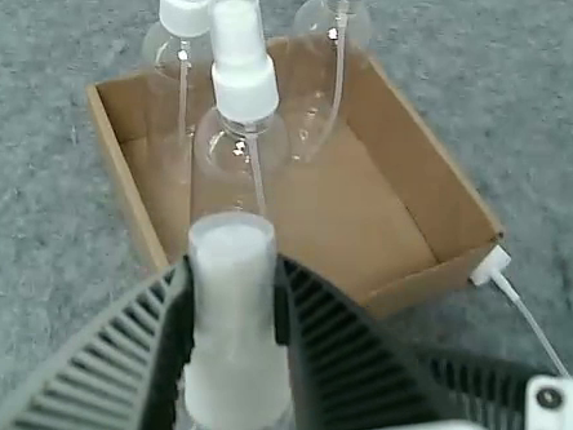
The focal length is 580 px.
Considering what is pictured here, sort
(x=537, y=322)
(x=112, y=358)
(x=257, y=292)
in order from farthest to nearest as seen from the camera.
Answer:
1. (x=537, y=322)
2. (x=257, y=292)
3. (x=112, y=358)

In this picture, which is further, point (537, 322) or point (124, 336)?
point (537, 322)

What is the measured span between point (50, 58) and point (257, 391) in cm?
37.8

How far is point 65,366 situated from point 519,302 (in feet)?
1.044

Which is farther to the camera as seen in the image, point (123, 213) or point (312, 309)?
point (123, 213)

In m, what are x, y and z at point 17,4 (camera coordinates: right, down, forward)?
(-0.219, -0.171, 0.465)

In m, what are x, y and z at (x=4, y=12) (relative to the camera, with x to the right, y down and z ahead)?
(-0.227, -0.163, 0.458)

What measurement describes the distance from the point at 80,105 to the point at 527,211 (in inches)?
12.73

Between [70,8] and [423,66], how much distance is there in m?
0.291

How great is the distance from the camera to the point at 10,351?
326 mm

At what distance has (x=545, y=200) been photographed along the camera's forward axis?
404mm

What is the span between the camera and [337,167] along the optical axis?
416 millimetres

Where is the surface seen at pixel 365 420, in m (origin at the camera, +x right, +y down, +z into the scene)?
(0.011, 0.029, 0.084)

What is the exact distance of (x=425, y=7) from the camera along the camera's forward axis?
0.493 m

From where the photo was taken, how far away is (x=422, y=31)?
1.570ft

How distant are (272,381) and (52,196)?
27.9 cm

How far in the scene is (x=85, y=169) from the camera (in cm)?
39.0

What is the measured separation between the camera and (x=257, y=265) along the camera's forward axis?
0.126 m

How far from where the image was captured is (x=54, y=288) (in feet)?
1.130

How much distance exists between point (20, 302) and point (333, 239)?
0.642 ft

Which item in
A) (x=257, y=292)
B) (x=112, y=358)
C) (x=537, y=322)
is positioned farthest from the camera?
(x=537, y=322)

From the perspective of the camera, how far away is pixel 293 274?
4.91 inches

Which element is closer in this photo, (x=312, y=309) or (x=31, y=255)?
(x=312, y=309)
